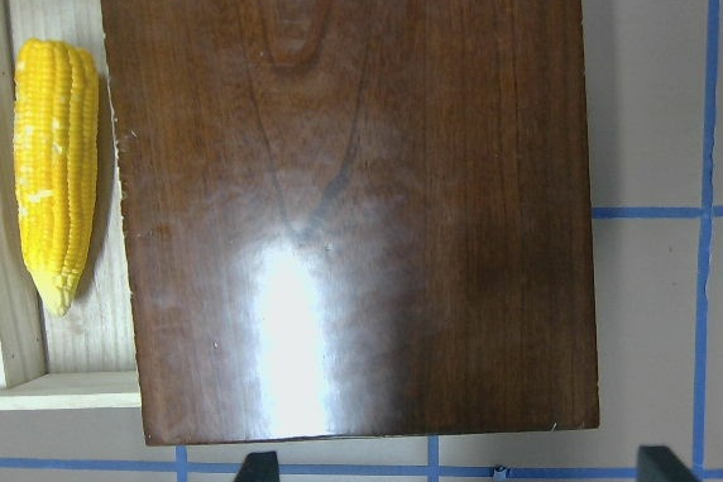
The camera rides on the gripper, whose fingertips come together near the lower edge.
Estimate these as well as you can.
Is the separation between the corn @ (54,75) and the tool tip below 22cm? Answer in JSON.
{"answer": false}

